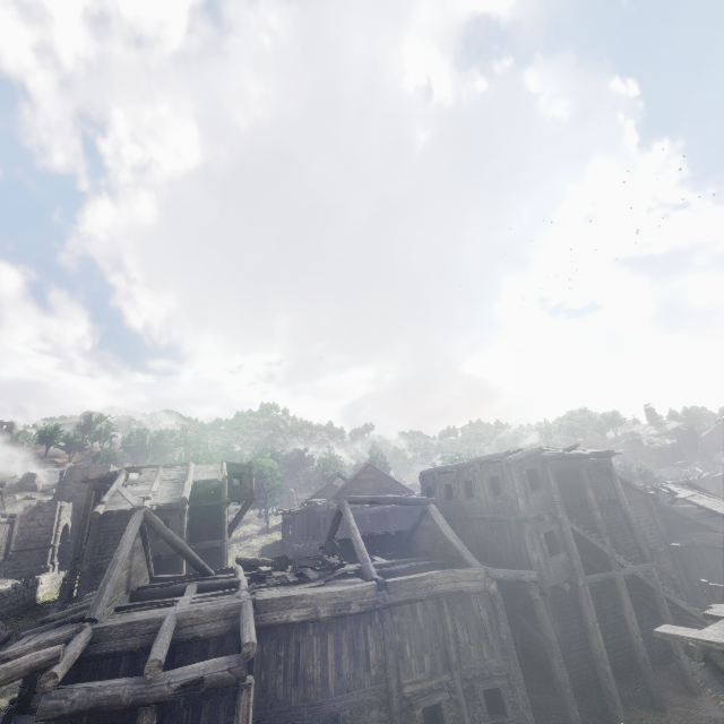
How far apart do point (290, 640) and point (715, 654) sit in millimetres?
10984

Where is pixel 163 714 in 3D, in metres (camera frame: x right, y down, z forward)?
(-5.66, 10.04, 10.31)

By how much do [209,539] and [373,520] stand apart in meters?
13.4

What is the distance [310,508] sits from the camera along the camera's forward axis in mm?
34688

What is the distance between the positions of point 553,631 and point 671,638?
10121 mm

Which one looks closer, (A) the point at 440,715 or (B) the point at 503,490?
(A) the point at 440,715

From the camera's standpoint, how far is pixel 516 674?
44.0ft

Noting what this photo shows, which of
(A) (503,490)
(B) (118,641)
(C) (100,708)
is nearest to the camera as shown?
(C) (100,708)

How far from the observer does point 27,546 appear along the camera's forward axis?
32.1 meters

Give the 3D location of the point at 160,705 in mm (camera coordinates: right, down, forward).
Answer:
(-5735, 9751, 10281)

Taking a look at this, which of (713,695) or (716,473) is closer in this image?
(713,695)

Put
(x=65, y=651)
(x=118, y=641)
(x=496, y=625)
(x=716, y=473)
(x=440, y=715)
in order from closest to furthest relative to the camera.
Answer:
(x=65, y=651)
(x=118, y=641)
(x=440, y=715)
(x=496, y=625)
(x=716, y=473)

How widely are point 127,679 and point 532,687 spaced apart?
669 inches

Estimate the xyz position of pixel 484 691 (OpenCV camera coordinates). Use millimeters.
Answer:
(4985, 13394, 14703)

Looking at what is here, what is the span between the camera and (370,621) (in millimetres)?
12844

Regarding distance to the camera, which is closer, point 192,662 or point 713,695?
point 713,695

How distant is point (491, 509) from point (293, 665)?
1150 cm

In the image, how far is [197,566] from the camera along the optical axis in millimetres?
17016

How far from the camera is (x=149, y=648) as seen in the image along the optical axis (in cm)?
1074

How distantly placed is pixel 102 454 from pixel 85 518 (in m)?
38.0

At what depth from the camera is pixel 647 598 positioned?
19.2m

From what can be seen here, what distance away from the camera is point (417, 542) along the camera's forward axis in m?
20.2

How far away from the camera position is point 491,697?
14305 millimetres
